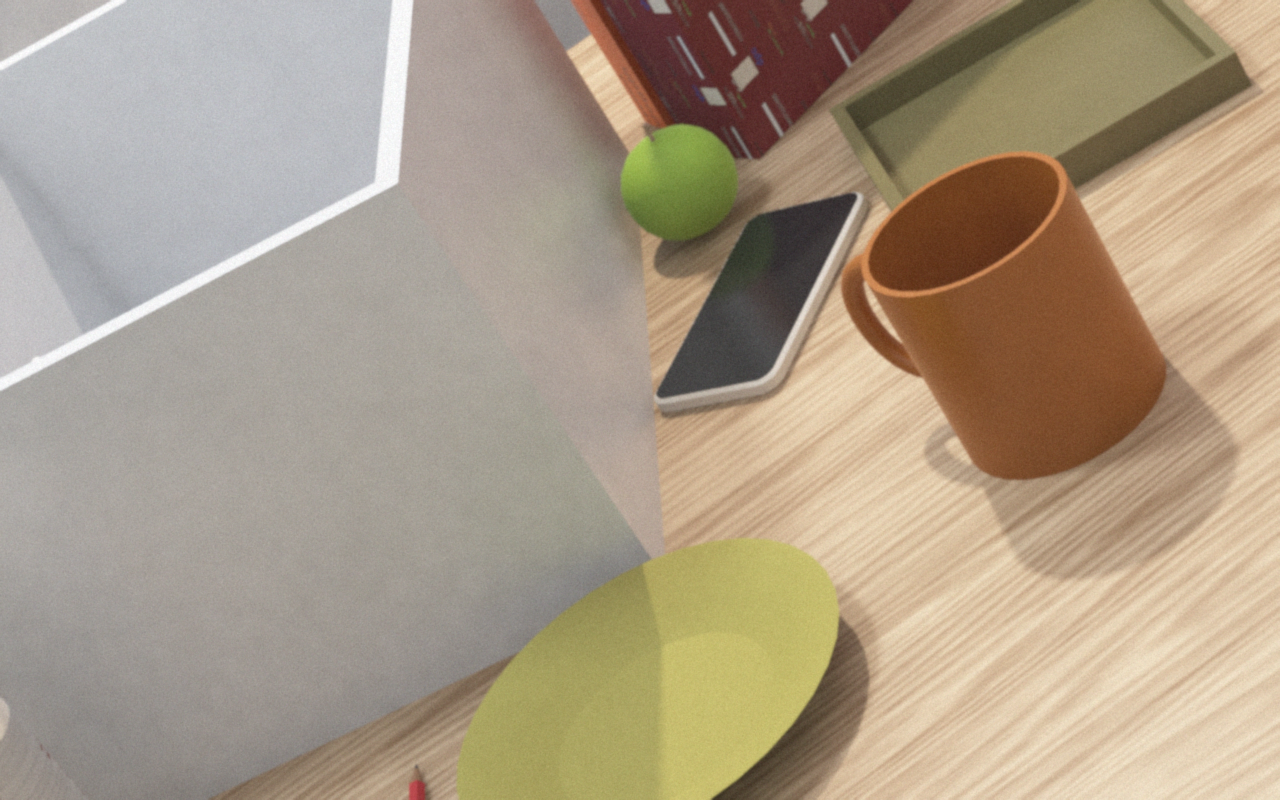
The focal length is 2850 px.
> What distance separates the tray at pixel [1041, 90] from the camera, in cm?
Around 138.3 cm.
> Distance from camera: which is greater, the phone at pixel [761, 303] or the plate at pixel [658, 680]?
That would be the phone.
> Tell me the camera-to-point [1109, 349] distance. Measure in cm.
The depth is 111.8 cm.
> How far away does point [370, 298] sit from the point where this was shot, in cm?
114.3 cm, roughly.
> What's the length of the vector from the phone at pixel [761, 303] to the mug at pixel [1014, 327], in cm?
Somewhere around 26.5 cm.
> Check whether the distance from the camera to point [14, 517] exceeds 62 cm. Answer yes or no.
Yes.
